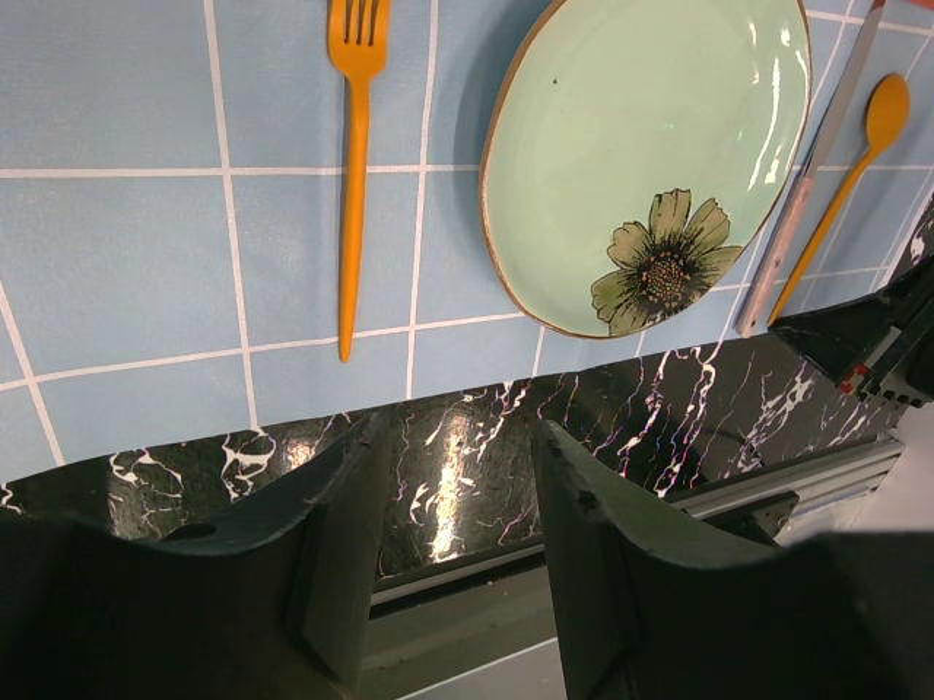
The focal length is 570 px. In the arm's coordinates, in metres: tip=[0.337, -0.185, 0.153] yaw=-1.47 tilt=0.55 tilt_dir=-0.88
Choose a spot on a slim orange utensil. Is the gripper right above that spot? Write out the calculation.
Slim orange utensil: pixel (358, 22)
Spot straight below the gripper: (324, 246)
Offset right in the picture ~ 0.022 m
Offset up in the picture ~ 0.087 m
Picture right, in the arm's axes = (cos(yaw), sin(yaw)) = (cos(-1.47), sin(-1.47)) = (0.101, -0.995)
Picture up, in the arm's axes = (-sin(yaw), cos(yaw)) = (0.995, 0.101)
Move = offset right * picture right + offset up * picture up = 0.022 * (0.101, -0.995) + 0.087 * (0.995, 0.101) = (0.089, -0.013) m
Goal = tip + move = (0.337, -0.185) + (0.089, -0.013) = (0.426, -0.198) m
Length of the move = sqrt(0.089**2 + (-0.013)**2) = 0.090 m
Lined up (within 0.02 m)? 0.090 >= 0.02, so no
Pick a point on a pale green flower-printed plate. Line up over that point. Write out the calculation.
Pale green flower-printed plate: pixel (647, 127)
Spot straight below the gripper: (324, 246)
Offset right in the picture ~ 0.166 m
Offset up in the picture ~ 0.041 m
Picture right, in the arm's axes = (cos(yaw), sin(yaw)) = (cos(-1.47), sin(-1.47)) = (0.101, -0.995)
Picture up, in the arm's axes = (-sin(yaw), cos(yaw)) = (0.995, 0.101)
Move = offset right * picture right + offset up * picture up = 0.166 * (0.101, -0.995) + 0.041 * (0.995, 0.101) = (0.058, -0.161) m
Goal = tip + move = (0.337, -0.185) + (0.058, -0.161) = (0.395, -0.346) m
Length of the move = sqrt(0.058**2 + (-0.161)**2) = 0.171 m
Lined up before the move (within 0.02 m)? 0.171 >= 0.02, so no
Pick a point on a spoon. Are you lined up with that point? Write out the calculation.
Spoon: pixel (890, 102)
Spot straight below the gripper: (324, 246)
Offset right in the picture ~ 0.366 m
Offset up in the picture ~ 0.042 m
Picture right, in the arm's axes = (cos(yaw), sin(yaw)) = (cos(-1.47), sin(-1.47)) = (0.101, -0.995)
Picture up, in the arm's axes = (-sin(yaw), cos(yaw)) = (0.995, 0.101)
Move = offset right * picture right + offset up * picture up = 0.366 * (0.101, -0.995) + 0.042 * (0.995, 0.101) = (0.079, -0.360) m
Goal = tip + move = (0.337, -0.185) + (0.079, -0.360) = (0.416, -0.545) m
Length of the move = sqrt(0.079**2 + (-0.360)**2) = 0.369 m
Lined up (within 0.02 m)? 0.369 >= 0.02, so no
